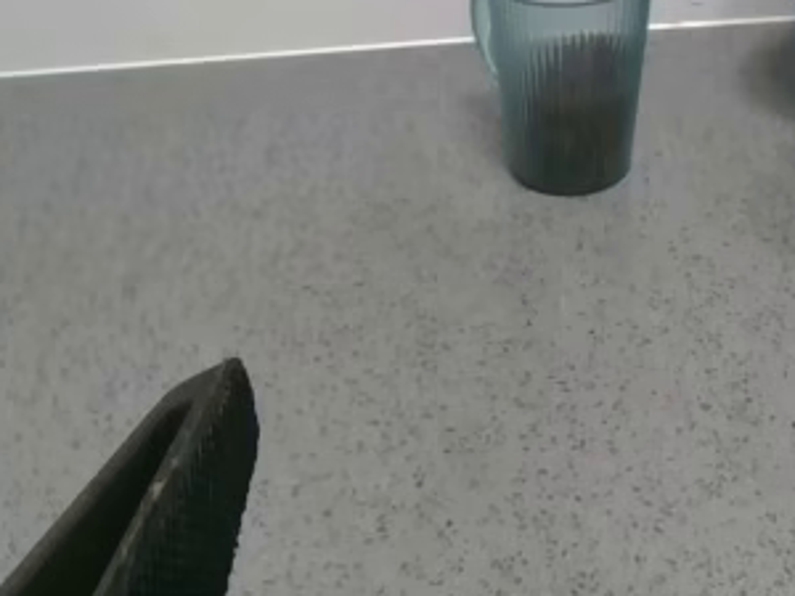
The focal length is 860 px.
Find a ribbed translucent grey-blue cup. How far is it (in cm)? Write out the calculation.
Pixel: (565, 125)
Edges: (486, 58), (638, 76)
Span in pixels = √((638 − 486)² + (76 − 58)²) = 153 px
Actual span ≈ 8.0 cm
Distance = focal length × actual span / span in pixels = 860 × 8.0 / 153 = 45.0 cm
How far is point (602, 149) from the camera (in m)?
0.463
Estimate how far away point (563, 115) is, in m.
0.447
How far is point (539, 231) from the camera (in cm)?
45.9
